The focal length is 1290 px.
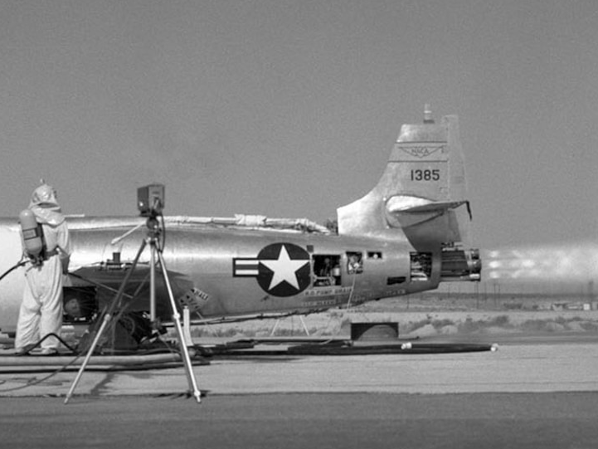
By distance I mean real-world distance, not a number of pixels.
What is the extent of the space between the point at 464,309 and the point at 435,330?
3390 centimetres

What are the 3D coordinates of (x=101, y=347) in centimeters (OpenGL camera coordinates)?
(-331, -207, -2166)

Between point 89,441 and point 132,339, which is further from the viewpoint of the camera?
point 132,339

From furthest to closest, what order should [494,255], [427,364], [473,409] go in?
[494,255]
[427,364]
[473,409]

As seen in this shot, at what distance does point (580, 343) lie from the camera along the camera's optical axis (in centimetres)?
2413

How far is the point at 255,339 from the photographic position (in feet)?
93.3

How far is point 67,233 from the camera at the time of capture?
19.1m

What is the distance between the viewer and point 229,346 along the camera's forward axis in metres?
23.7

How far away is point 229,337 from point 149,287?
11419 mm

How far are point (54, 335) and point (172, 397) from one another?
6059 millimetres

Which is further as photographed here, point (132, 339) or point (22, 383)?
point (132, 339)

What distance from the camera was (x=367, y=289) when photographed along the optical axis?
23.7m

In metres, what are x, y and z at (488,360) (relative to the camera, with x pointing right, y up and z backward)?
(2.68, -1.92, -18.13)

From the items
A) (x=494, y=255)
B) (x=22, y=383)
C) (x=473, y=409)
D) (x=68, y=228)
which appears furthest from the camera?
(x=494, y=255)

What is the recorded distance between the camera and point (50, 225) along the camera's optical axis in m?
18.4

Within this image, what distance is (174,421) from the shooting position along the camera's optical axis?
1054 cm

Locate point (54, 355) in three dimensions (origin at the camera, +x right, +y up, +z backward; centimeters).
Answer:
(-362, -194, -1910)

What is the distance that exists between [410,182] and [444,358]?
783 cm

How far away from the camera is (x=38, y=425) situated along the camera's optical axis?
34.0 ft

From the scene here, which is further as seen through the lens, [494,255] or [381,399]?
[494,255]

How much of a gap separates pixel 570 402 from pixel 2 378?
272 inches

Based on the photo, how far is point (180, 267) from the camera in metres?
22.1

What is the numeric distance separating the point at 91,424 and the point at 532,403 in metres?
3.87
